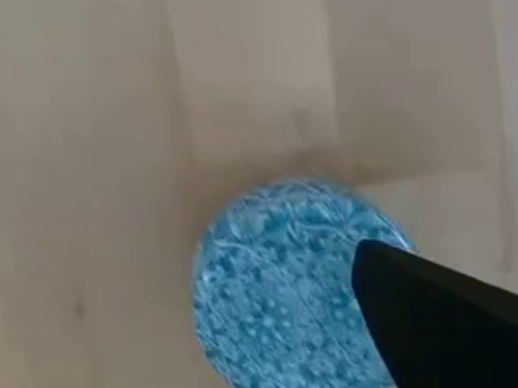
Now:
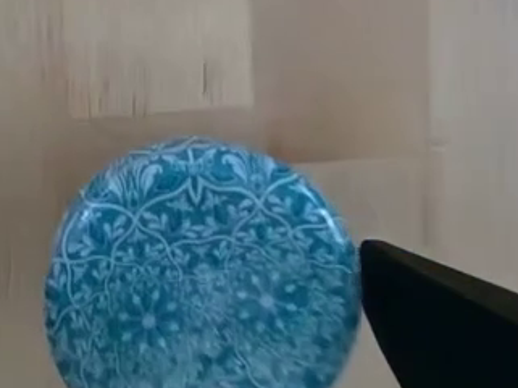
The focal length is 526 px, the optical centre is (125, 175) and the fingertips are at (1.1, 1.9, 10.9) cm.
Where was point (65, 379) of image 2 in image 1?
[212, 362]
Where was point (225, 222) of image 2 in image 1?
[318, 250]
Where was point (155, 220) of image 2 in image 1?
[266, 252]
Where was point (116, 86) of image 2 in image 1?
[227, 136]
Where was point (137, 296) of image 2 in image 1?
[258, 305]
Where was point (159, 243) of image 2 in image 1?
[271, 268]
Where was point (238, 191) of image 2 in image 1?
[326, 228]
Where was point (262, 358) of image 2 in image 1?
[354, 345]
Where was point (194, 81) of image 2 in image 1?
[288, 125]
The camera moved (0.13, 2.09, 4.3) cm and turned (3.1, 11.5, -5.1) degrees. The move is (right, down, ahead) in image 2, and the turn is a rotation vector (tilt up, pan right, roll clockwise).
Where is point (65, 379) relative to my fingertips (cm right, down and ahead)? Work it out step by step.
Match in image 1: (212, 362)
Lens distortion: small
Without the rotation = (212, 362) rotated by (-3.1, -11.5, 5.1) degrees = (88, 395)
Parallax in x = 88 − 65 = 23 px
Pixels from centre = 88 − 125 = -37 px
Depth = (focal length × move right − pixels from centre × move ahead) / parallax = (526 × 0.13 − (-37) × 4.3) / 23 = (68.38 − (-159.1)) / 23 = 227.48 / 23 = 9.9 cm
Right of the camera = (x − centre x) × depth / focal length = (65 − 125) × 9.9 / 526 = -1.1 cm
Down from the camera = (y − centre y) × depth / focal length = (379 − 175) × 9.9 / 526 = 3.8 cm
Offset = (right, down, depth) − fingertips = (-1.1, 3.8, 9.9) − (1.1, 1.9, 10.9) = (-2.2, 1.9, -1.0) cm
Would the fingertips close on that exact spot? maybe
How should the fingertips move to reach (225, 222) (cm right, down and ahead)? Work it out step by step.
Match in image 1: (318, 250)
Lens distortion: small
Without the rotation = (318, 250) rotated by (-3.1, -11.5, 5.1) degrees = (198, 287)
Parallax in y = 287 − 222 = 65 px
Pixels from centre = 287 − 175 = 112 px
Depth = (focal length × move down − pixels from centre × move ahead) / parallax = (526 × 2.09 − 112 × 4.3) / 65 = (1099.34 − 481.6) / 65 = 617.74 / 65 = 9.5 cm
Right of the camera = (x − centre x) × depth / focal length = (225 − 125) × 9.5 / 526 = 1.8 cm
Down from the camera = (y − centre y) × depth / focal length = (222 − 175) × 9.5 / 526 = 0.8 cm
Offset = (right, down, depth) − fingertips = (1.8, 0.8, 9.5) − (1.1, 1.9, 10.9) = (0.7, -1.1, -1.4) cm
Would the fingertips close on that exact spot? maybe
